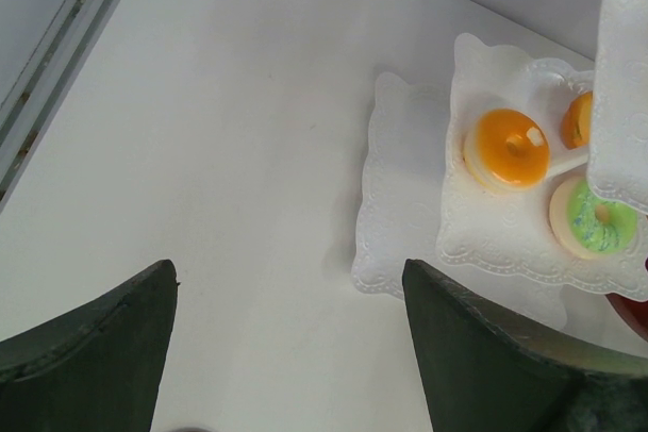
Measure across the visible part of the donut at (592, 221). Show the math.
True size ≈ 6.8 cm
Opposite edges: (551, 199), (627, 246)
Size in the image = √((627 - 551)² + (246 - 199)²) = 89 px
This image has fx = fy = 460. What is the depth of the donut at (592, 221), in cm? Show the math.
Depth = focal length · true size / size in the image = 460 · 6.8 / 89 = 35.1 cm
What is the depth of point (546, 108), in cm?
38.6
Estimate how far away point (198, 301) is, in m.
0.43
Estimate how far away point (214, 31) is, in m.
0.49
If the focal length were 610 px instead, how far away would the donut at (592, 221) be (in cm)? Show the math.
Depth = focal length · true size / size in the image = 610 · 6.8 / 89 = 46.6 cm
